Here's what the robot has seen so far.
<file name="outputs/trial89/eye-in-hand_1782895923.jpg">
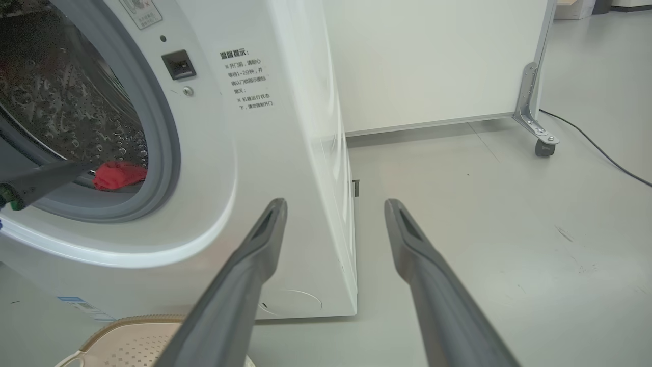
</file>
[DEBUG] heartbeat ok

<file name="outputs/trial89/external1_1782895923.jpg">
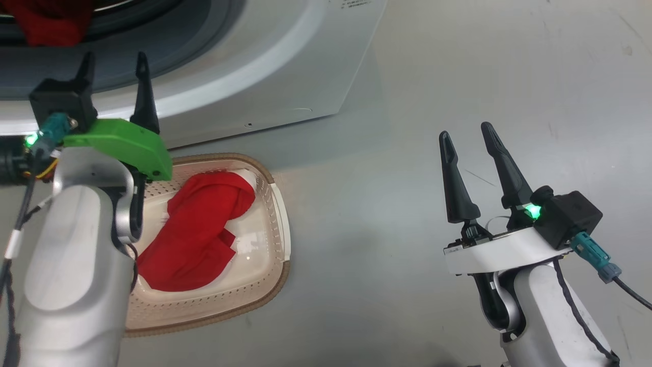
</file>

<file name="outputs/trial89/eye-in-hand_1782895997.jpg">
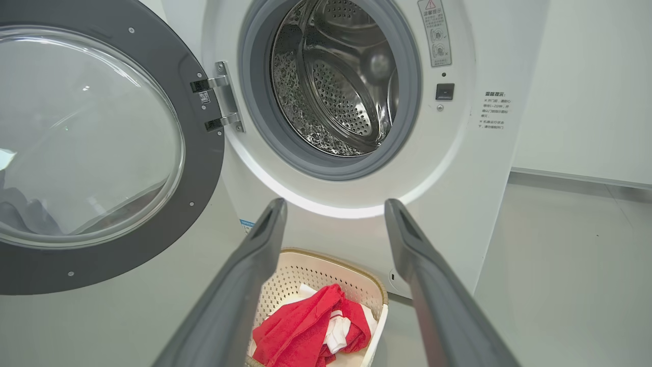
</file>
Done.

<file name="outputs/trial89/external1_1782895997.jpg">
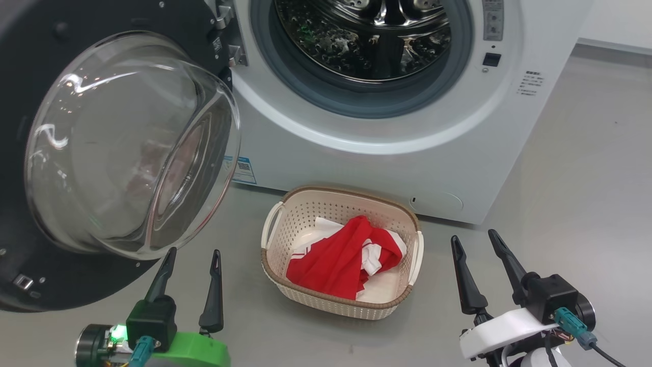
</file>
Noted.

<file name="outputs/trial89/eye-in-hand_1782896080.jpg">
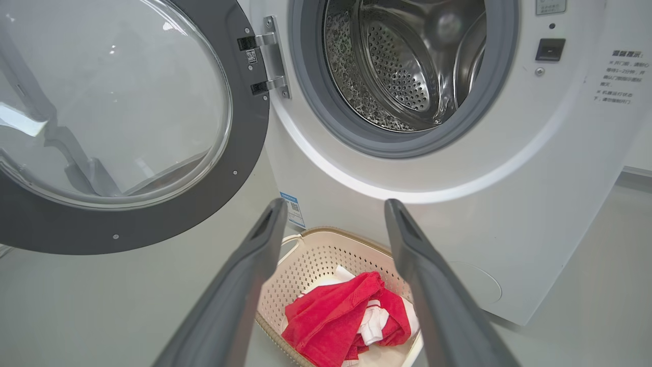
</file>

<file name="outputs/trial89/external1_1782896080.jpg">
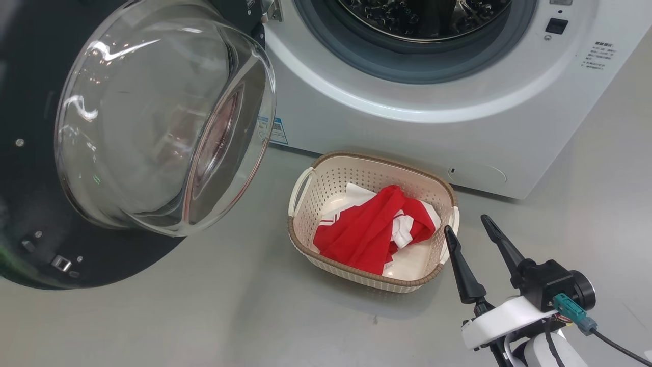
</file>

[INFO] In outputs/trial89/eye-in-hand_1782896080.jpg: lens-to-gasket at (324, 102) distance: 17.9 inches.
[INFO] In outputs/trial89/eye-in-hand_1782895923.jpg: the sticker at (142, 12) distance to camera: 7.3 inches.
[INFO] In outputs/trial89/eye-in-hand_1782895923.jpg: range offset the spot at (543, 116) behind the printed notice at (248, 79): 26.8 inches.
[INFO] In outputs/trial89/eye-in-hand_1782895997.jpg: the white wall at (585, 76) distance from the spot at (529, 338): 28.7 inches.
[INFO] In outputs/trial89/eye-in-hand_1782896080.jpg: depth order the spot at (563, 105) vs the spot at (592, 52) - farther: The spot at (563, 105).
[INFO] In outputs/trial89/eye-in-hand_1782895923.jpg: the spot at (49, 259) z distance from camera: 14.8 inches.
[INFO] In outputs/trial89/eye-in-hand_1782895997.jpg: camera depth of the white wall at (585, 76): 25.9 inches.
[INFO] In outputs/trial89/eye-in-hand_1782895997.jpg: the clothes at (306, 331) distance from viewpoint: 17.7 inches.
